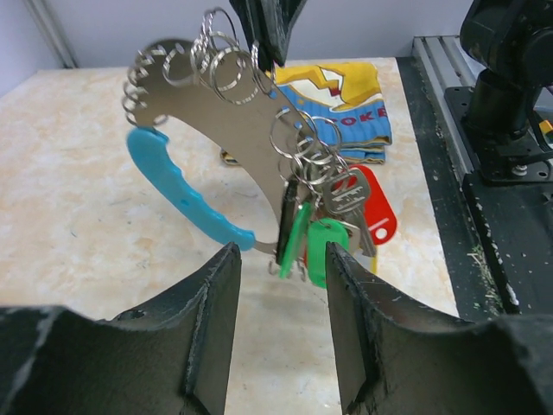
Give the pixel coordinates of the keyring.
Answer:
(242, 130)

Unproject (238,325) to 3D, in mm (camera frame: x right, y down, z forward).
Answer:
(-32, 90, 259)

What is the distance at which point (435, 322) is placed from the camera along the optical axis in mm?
65

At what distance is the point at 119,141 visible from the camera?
1.522ft

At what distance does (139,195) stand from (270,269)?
0.186 metres

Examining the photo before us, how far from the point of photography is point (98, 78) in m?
0.628

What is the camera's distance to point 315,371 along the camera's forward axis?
23.1cm

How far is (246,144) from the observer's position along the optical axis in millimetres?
166

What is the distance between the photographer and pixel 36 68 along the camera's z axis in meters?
0.681

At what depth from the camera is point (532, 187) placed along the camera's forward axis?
32.4cm

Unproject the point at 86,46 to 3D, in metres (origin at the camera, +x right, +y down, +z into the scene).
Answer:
(-0.415, -0.346, 0.714)

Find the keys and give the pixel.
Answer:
(323,252)

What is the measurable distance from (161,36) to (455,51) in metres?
0.556

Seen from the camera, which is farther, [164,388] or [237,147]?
[237,147]

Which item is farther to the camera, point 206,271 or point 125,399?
point 206,271

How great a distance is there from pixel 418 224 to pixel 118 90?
0.535m

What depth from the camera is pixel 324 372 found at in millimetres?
230

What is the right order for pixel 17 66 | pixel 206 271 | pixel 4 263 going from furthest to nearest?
pixel 17 66 → pixel 4 263 → pixel 206 271

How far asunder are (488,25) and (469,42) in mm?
23

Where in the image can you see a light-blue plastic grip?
(181,194)
